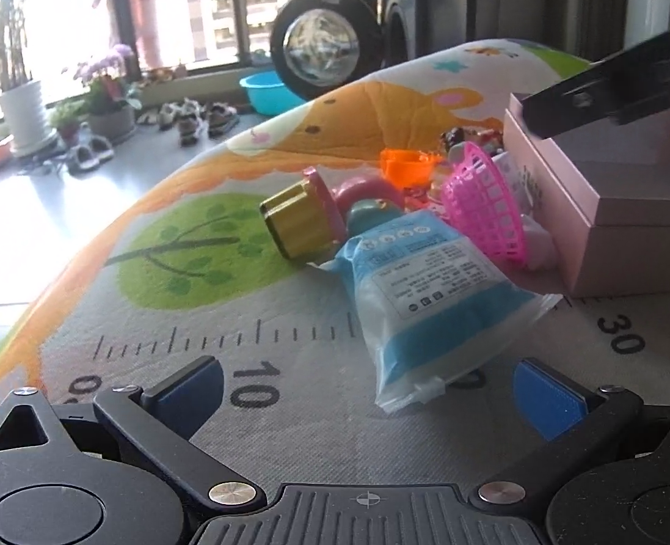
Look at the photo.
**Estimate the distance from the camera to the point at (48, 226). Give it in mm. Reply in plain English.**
I'd estimate 1521 mm.

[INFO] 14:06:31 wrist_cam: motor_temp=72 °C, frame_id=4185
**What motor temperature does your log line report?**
72 °C

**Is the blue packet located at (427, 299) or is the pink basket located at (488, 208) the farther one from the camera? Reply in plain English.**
the pink basket

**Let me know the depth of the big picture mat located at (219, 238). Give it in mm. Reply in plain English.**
The camera is 331 mm from the big picture mat located at (219, 238).

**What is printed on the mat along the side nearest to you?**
A ruler scale with tick marks and numbers is printed there.

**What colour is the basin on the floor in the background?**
The basin is bright turquoise blue.

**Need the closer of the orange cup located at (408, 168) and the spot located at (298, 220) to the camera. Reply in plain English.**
The spot located at (298, 220), I think.

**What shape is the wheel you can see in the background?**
Round, like a circle.

